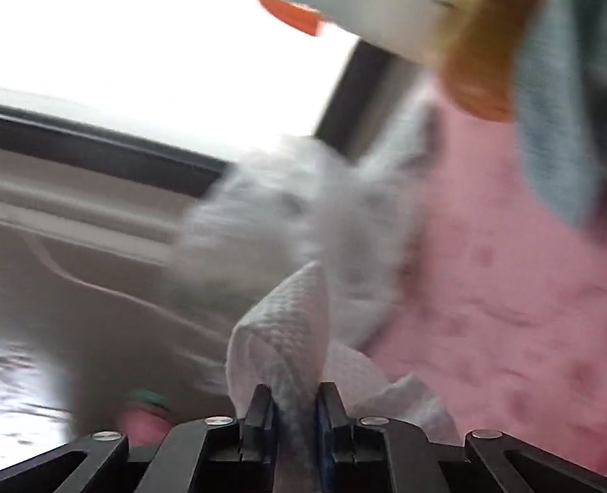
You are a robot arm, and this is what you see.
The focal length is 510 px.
Quick one: point (7,89) or the white cloth at (283,326), which is farther out from the camera?
Answer:
point (7,89)
Quick one: point (305,487) or point (328,475), which is farther out from the camera?
Answer:
point (305,487)
Quick one: point (519,289) or point (130,35), which is farther out from the camera?
Answer:
point (130,35)
Quick one: point (477,319) or point (124,141), which is farther out from the camera?
Answer:
point (124,141)
Between point (124,141) and the white cloth at (283,326), what's the distance in mm?
Answer:
543
How much distance lies between point (130,35) and point (7,89), point to point in mm?
Answer:
191
Kindly provide the distance between point (328,475) and point (477,319). I need it in mm.
Answer:
174
